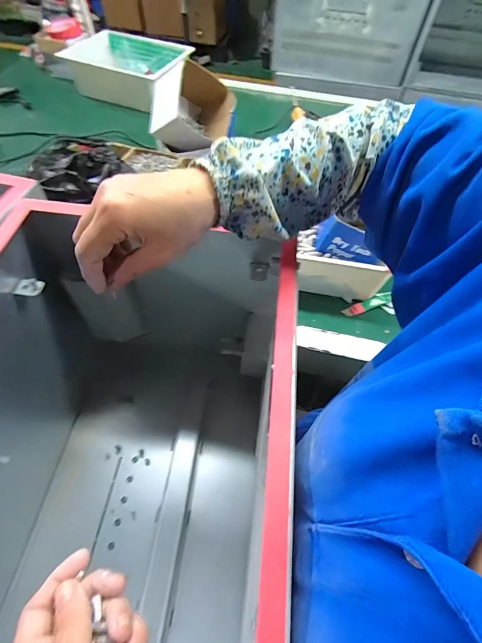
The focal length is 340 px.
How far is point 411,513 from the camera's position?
173mm

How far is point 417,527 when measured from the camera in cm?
16.8

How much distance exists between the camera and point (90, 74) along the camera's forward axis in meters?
1.011

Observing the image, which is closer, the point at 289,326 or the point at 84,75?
the point at 289,326

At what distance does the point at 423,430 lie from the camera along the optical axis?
0.186 meters

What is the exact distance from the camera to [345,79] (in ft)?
4.352

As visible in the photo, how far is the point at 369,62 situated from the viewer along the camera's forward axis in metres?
1.276

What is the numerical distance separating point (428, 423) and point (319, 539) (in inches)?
3.91

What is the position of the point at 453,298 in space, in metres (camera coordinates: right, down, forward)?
(0.144, -0.016, 0.227)

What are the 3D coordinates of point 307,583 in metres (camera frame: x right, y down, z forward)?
(0.040, 0.159, 0.204)

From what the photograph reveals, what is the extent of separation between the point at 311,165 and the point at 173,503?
465 millimetres

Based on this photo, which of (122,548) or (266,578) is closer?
(266,578)

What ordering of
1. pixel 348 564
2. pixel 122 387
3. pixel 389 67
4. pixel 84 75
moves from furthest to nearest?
pixel 389 67
pixel 84 75
pixel 122 387
pixel 348 564

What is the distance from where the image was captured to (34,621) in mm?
199

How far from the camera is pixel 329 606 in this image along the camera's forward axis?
183 millimetres

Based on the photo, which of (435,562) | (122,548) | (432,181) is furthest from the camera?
(122,548)

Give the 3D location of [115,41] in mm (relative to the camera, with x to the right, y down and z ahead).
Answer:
(-400, -897, 1072)

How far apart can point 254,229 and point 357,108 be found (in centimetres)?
121.7

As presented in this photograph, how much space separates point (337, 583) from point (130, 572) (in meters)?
0.351

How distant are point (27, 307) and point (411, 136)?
0.429 meters

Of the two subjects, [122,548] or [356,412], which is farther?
[122,548]

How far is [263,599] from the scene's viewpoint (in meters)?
0.203

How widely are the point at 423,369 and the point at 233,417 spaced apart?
40.2 cm
